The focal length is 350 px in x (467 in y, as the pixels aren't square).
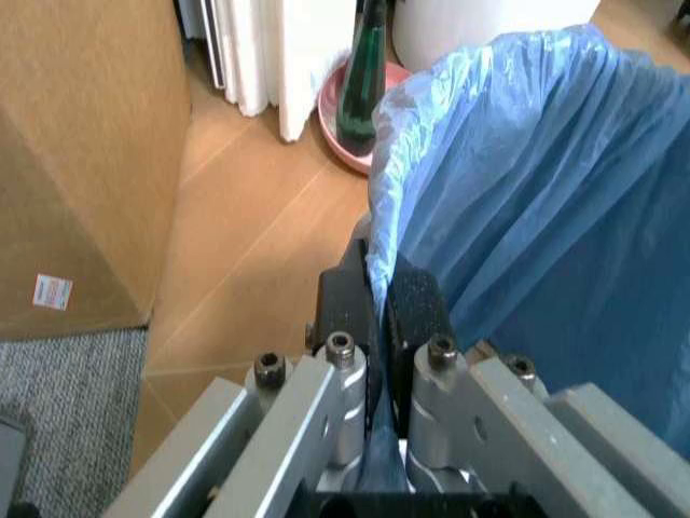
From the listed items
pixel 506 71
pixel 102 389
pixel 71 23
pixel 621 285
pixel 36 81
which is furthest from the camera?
pixel 102 389

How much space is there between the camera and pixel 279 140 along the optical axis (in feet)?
1.853

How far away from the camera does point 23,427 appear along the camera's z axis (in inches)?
13.63

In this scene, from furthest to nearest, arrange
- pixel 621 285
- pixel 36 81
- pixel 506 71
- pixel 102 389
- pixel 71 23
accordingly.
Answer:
pixel 102 389 → pixel 71 23 → pixel 36 81 → pixel 621 285 → pixel 506 71

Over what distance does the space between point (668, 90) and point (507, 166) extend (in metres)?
0.074

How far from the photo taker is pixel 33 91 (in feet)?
0.831

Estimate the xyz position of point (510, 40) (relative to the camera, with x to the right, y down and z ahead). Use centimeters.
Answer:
(7.5, -7.3, 15.4)

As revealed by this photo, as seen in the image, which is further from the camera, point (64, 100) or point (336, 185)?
point (336, 185)

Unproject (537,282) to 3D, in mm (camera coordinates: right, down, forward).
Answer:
(135, 11, 240)

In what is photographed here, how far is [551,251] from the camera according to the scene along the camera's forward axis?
0.706 feet

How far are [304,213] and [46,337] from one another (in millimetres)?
337

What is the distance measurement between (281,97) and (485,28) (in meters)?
0.328

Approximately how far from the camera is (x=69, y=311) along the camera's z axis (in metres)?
0.387

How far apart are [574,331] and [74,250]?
0.423m

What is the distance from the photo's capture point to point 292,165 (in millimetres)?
546

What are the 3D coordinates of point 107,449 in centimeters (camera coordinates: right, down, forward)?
(-25.6, 15.5, 37.9)

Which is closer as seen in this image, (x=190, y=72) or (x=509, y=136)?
(x=509, y=136)

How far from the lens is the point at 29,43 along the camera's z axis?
249 mm

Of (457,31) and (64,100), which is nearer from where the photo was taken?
(64,100)

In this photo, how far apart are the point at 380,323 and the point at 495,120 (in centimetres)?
10.3

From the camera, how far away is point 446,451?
0.089m

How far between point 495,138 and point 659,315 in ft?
0.426

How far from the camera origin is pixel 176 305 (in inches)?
17.29
